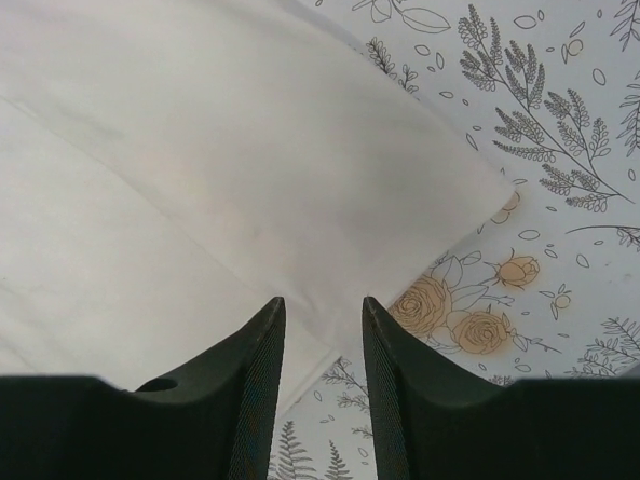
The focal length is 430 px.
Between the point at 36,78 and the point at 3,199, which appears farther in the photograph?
the point at 3,199

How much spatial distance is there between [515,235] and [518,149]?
4.2 centimetres

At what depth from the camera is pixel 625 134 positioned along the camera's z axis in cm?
18.4

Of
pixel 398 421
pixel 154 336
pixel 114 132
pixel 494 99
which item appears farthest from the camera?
pixel 154 336

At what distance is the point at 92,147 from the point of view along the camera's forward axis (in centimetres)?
21.1

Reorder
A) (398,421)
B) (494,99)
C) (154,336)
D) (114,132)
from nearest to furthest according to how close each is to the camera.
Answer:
1. (398,421)
2. (494,99)
3. (114,132)
4. (154,336)

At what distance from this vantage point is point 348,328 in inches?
9.15

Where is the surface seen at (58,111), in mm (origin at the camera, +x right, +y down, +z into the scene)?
(-126, -62, 207)

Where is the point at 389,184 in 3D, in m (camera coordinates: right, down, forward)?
(0.033, -0.026, 0.203)

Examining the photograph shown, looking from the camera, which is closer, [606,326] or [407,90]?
[407,90]

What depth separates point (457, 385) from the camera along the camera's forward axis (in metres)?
0.073

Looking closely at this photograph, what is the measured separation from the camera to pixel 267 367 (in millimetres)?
101

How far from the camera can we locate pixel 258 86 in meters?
0.194

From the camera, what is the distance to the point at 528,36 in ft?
0.576

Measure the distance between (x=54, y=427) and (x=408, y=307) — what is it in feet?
0.676

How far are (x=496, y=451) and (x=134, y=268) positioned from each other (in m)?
0.228

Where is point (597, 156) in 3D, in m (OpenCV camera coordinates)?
(0.125, -0.037, 0.189)

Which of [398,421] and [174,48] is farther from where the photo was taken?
[174,48]

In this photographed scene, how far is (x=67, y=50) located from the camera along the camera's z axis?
0.644ft

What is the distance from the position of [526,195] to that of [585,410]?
187 mm

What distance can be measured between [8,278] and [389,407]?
10.00 inches

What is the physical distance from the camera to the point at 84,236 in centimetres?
22.9

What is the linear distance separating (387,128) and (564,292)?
0.124 meters
